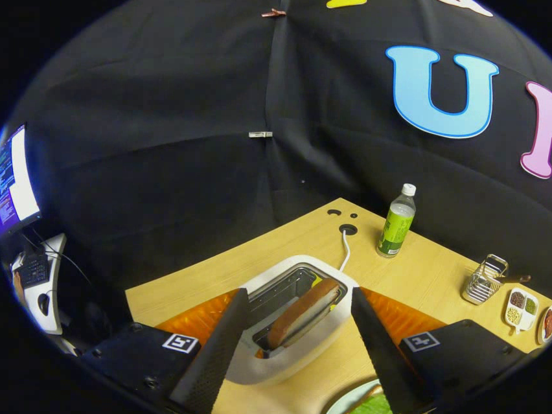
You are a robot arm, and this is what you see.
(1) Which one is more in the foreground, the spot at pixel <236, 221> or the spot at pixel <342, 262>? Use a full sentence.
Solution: Between the spot at pixel <342, 262> and the spot at pixel <236, 221>, the nearer to the camera turns out to be the spot at pixel <342, 262>.
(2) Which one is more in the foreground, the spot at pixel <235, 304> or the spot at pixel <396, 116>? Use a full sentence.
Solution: Between the spot at pixel <396, 116> and the spot at pixel <235, 304>, the nearer to the camera turns out to be the spot at pixel <235, 304>.
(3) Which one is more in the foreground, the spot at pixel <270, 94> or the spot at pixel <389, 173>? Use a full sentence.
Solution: Between the spot at pixel <389, 173> and the spot at pixel <270, 94>, the nearer to the camera turns out to be the spot at pixel <389, 173>.
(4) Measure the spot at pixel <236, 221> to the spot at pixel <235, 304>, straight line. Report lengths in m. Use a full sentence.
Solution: Taking depth into account, the spot at pixel <236, 221> and the spot at pixel <235, 304> are 0.819 meters apart.
